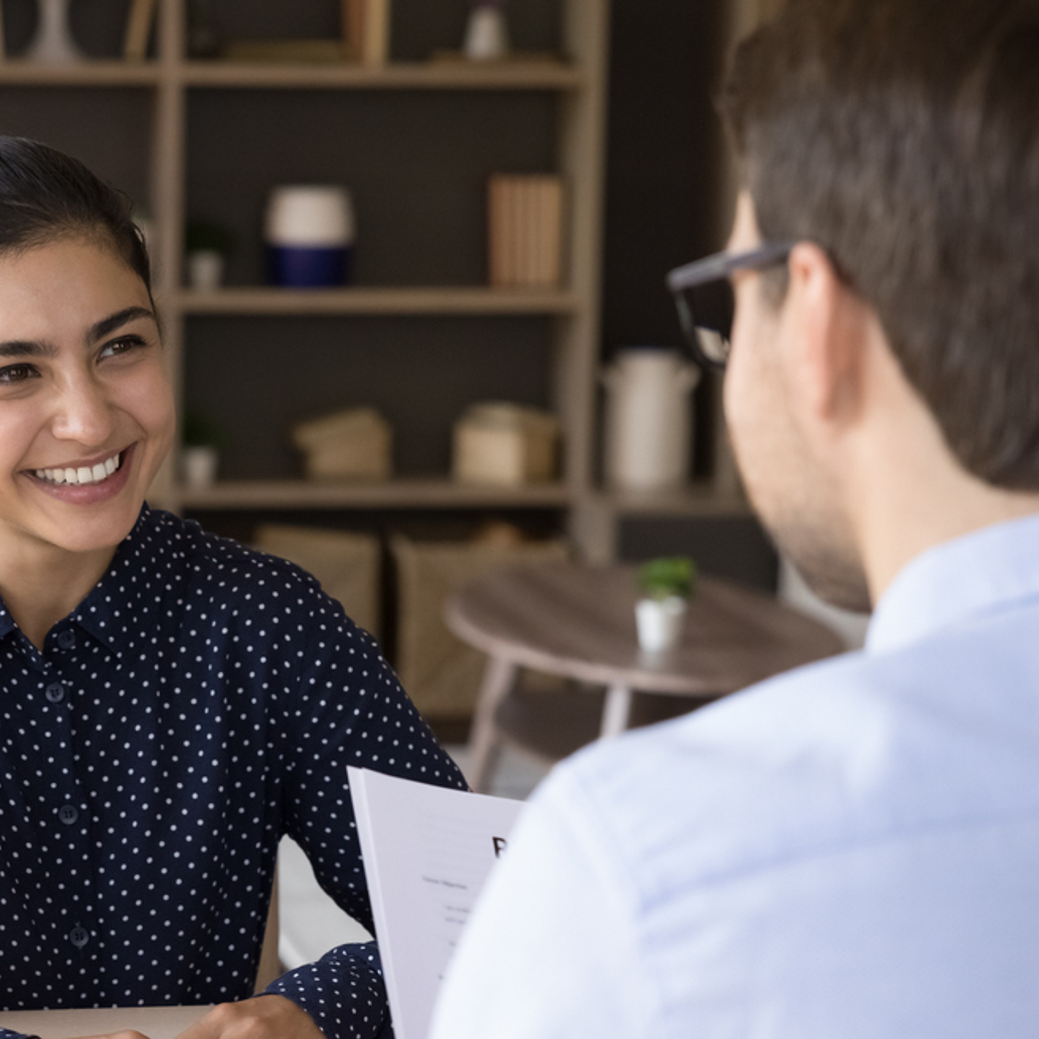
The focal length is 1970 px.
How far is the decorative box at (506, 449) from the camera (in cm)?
484.8
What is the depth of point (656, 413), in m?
4.820
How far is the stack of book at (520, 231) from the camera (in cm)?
481.6
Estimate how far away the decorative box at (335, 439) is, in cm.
487.9
